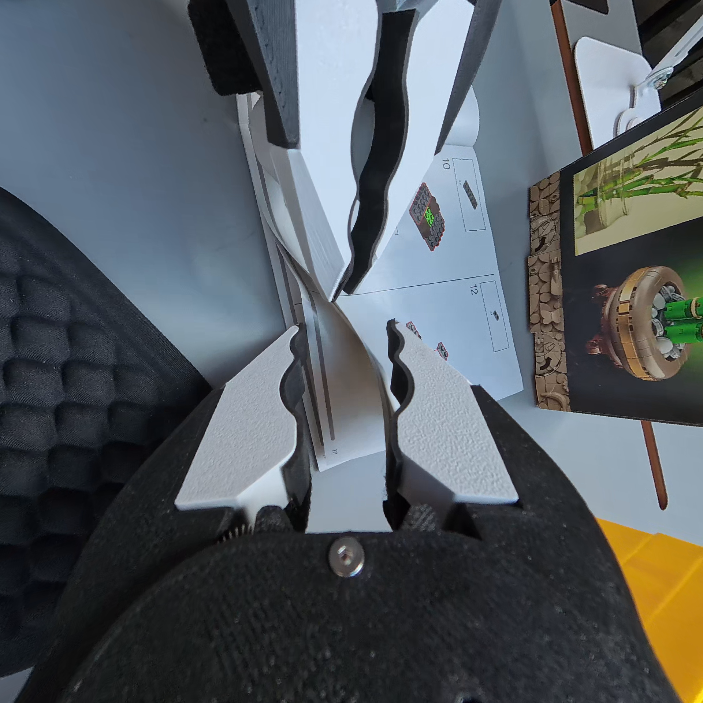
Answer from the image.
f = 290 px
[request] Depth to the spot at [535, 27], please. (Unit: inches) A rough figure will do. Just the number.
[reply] 11
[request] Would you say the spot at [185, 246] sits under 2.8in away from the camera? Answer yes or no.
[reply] no
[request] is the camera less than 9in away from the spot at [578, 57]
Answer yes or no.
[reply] no
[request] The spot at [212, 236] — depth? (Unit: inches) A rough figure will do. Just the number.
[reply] 6
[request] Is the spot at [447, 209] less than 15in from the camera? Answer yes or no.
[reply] yes
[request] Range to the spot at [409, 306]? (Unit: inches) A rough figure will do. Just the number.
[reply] 8
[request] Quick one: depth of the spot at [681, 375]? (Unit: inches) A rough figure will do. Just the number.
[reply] 7
